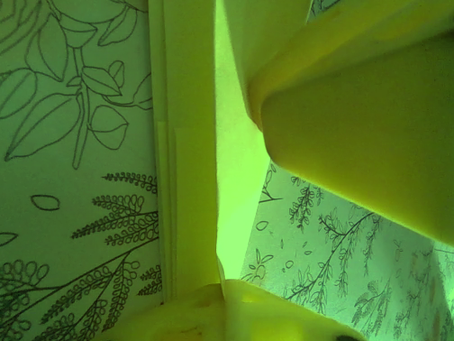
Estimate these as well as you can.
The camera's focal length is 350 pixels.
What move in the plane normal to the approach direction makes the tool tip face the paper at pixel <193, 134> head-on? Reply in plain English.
For the TCP to aim directly at the paper at pixel <193, 134>, the required in-plane correction is 0.8 cm left and 4.1 cm up.

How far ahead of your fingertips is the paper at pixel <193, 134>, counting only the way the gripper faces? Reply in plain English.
In the pointing direction, the distance still to close between the jaws and the paper at pixel <193, 134> is 1.4 cm.

